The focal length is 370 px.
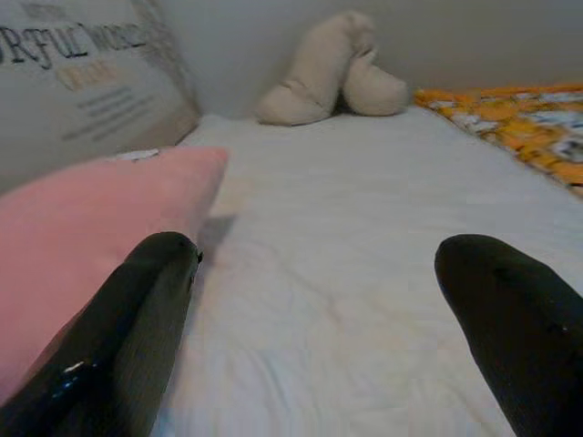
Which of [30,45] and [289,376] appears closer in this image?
[289,376]

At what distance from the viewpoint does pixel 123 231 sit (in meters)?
0.31

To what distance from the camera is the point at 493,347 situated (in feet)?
0.26

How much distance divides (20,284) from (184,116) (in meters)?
0.98

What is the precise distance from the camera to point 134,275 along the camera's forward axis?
2.97 inches

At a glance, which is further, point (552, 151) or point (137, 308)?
point (552, 151)

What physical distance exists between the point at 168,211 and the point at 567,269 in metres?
0.44

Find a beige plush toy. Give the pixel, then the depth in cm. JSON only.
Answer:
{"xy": [328, 74], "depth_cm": 111.4}

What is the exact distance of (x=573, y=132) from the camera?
0.83 metres

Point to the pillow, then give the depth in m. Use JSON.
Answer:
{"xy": [92, 228], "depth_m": 0.301}

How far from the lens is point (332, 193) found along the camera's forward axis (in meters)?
0.65

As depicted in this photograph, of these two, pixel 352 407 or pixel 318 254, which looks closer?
pixel 352 407

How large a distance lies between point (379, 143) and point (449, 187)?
281 millimetres

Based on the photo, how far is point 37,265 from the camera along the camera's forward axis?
258 millimetres

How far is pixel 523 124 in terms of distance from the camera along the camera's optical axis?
897 mm

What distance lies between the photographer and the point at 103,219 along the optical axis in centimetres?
31.5

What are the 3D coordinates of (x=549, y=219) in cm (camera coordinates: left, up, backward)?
(-36.3, -0.4, -51.6)

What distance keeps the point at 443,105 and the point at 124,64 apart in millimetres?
909

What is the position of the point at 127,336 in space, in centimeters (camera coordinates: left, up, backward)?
(2.7, -2.0, -6.2)
